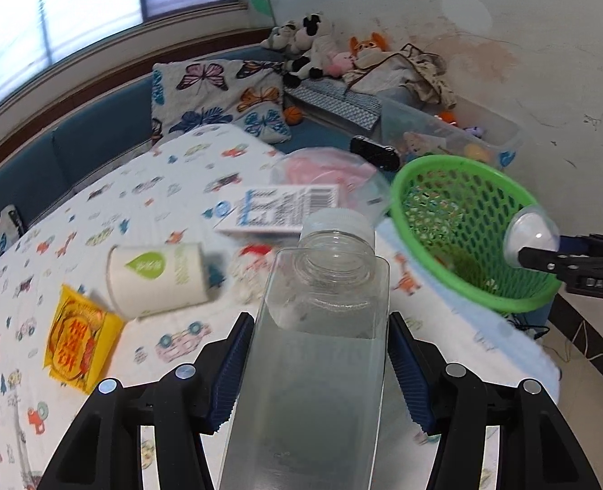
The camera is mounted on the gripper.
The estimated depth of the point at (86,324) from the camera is 19.8cm.
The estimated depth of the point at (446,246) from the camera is 49.2cm.
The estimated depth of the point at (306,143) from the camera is 104.3cm.
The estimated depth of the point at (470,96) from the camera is 73.8cm.
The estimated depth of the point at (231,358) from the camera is 8.9cm.
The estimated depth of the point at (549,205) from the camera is 65.6cm.
